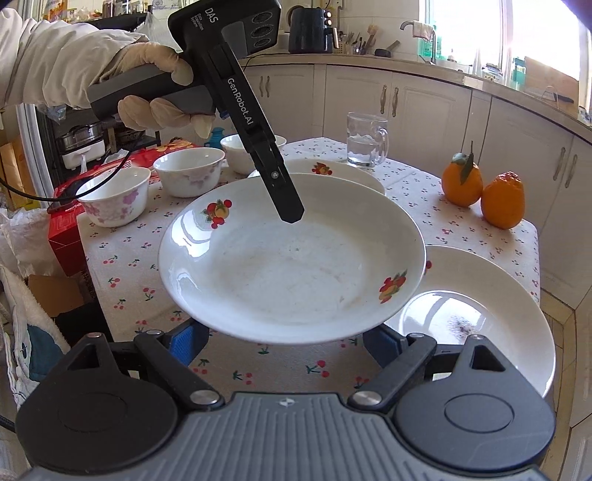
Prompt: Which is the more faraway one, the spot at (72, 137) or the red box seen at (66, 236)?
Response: spot at (72, 137)

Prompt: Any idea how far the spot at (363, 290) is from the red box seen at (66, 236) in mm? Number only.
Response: 480

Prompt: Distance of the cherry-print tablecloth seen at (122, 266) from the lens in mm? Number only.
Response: 257

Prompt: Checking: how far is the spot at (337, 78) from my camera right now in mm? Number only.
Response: 1180

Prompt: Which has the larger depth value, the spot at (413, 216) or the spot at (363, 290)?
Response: spot at (413, 216)

